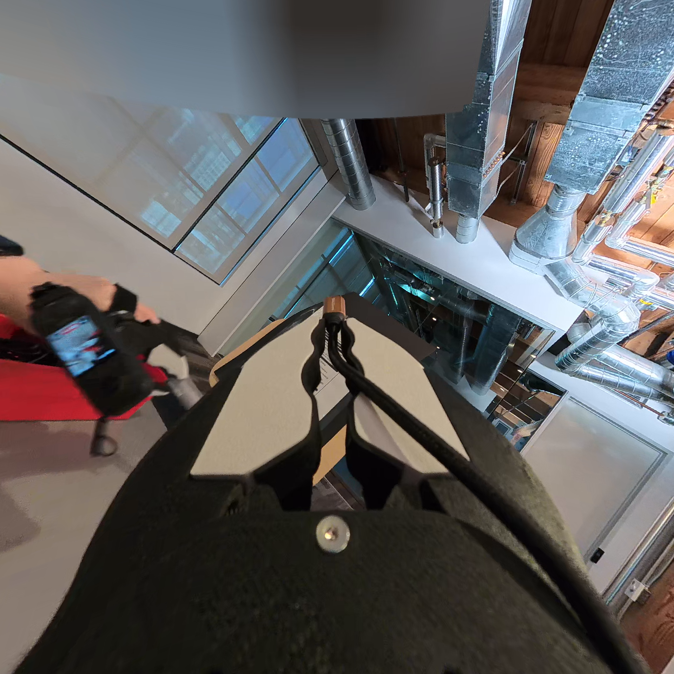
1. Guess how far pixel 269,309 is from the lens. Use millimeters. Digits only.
3933
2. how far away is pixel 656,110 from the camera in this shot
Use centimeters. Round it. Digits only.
134
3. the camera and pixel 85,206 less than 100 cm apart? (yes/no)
no
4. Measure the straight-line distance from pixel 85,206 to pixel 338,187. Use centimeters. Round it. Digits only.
266
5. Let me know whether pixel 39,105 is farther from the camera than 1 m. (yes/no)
yes
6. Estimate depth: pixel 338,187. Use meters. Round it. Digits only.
3.72
